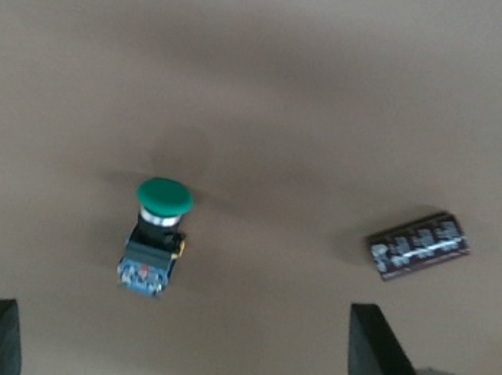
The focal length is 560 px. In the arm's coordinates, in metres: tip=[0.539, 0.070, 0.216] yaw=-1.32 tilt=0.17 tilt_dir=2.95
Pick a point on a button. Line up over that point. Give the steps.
Button: at (153, 236)
Going straight down, the gripper lands at: (231, 113)
Gap right in the image ≈ -0.054 m
Gap up in the image ≈ -0.080 m
Image right, in the arm's axes = (cos(yaw), sin(yaw)) = (cos(-1.32), sin(-1.32)) = (0.248, -0.969)
Image up, in the arm's axes = (-sin(yaw), cos(yaw)) = (0.969, 0.248)
Move = gap right · image right + gap up · image up = -0.054 · (0.248, -0.969) + (-0.080) · (0.969, 0.248) = (-0.091, 0.032) m
Goal = tip + move = (0.539, 0.070) + (-0.091, 0.032) = (0.448, 0.102) m
Length of the move = √((-0.091)² + 0.032²) = 0.096 m
Lined up before the move (within 0.02 m)? 0.096 ≥ 0.02, so no
